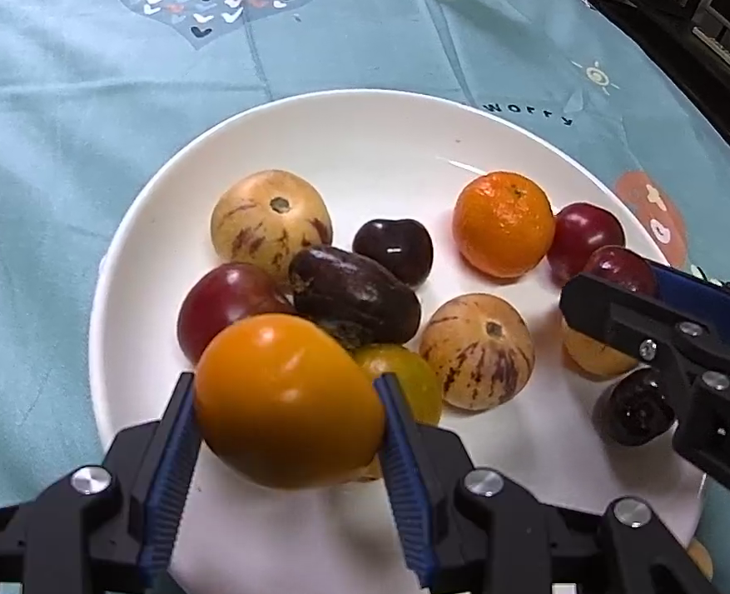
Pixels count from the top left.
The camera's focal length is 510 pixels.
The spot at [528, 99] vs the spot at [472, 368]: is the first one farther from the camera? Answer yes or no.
Yes

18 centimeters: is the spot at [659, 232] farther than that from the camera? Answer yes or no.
Yes

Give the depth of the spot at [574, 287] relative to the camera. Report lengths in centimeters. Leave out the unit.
15.3

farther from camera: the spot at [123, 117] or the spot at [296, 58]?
spot at [296, 58]

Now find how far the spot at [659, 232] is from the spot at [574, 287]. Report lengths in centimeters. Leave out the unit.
19.9

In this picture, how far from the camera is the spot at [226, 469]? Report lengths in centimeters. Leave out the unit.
15.5

